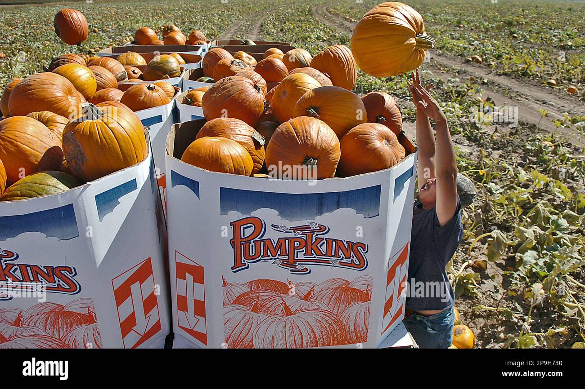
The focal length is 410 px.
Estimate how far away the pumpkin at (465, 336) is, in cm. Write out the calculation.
Opposite edges: (463, 324), (463, 348)
True size ≈ 18.9 cm
Apparent size = 348 - 324 = 24 px
Distance = focal length × true size / apparent size = 410 × 18.9 / 24 = 322.9 cm
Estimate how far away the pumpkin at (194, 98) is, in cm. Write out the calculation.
Opposite edges: (182, 97), (202, 97)
True size ≈ 16.9 cm
Apparent size = 202 - 182 = 20 px
Distance = focal length × true size / apparent size = 410 × 16.9 / 20 = 346.4 cm
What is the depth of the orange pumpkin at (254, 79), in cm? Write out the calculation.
Opposite edges: (237, 72), (267, 92)
True size ≈ 30.4 cm
Apparent size = √((267 - 237)² + (92 - 72)²) = 36 px
Distance = focal length × true size / apparent size = 410 × 30.4 / 36 = 346.2 cm
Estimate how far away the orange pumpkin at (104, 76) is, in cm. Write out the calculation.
Opposite edges: (87, 67), (117, 87)
True size ≈ 35.2 cm
Apparent size = √((117 - 87)² + (87 - 67)²) = 36 px
Distance = focal length × true size / apparent size = 410 × 35.2 / 36 = 400.9 cm
